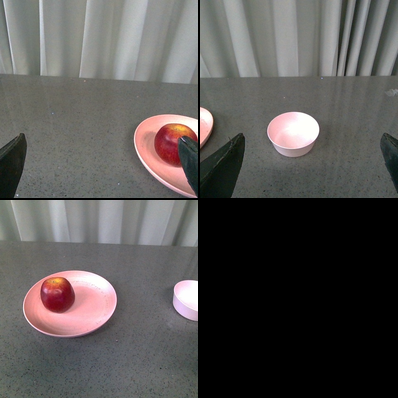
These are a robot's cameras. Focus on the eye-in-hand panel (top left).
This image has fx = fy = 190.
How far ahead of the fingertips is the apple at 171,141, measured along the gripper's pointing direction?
Something like 7.5 in.

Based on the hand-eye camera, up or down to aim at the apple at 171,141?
Should be down.

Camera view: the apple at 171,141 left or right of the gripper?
Right, no doubt.

